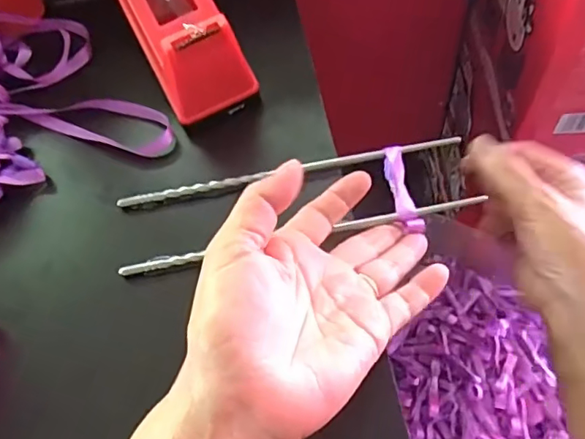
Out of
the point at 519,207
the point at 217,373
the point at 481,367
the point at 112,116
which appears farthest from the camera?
the point at 481,367

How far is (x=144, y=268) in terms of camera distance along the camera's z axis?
0.326m

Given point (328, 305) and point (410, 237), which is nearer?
point (328, 305)

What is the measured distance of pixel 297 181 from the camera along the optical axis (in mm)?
253

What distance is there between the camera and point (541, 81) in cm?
46.4

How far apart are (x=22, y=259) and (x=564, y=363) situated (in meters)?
0.344

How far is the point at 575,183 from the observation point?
338mm

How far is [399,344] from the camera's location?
0.708m

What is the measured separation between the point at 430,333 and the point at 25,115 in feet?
1.744

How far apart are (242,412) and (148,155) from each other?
0.222m

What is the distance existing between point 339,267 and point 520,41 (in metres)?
0.348

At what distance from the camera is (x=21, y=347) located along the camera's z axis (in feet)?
1.055

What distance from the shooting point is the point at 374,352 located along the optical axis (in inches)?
9.37

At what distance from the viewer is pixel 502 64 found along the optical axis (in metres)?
0.542

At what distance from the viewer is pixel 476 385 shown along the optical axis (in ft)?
2.062

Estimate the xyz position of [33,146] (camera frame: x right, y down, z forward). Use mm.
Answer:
(-191, -54, 394)

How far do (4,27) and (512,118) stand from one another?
18.19 inches

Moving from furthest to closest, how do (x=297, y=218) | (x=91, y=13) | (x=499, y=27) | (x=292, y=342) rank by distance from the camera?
(x=499, y=27), (x=91, y=13), (x=297, y=218), (x=292, y=342)

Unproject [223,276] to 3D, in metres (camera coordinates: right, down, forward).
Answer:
(-0.029, 0.024, 0.223)

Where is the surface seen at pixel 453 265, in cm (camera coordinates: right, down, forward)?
(22.5, 6.4, 76.3)

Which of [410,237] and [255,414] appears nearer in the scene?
[255,414]

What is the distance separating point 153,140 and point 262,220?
0.166 metres
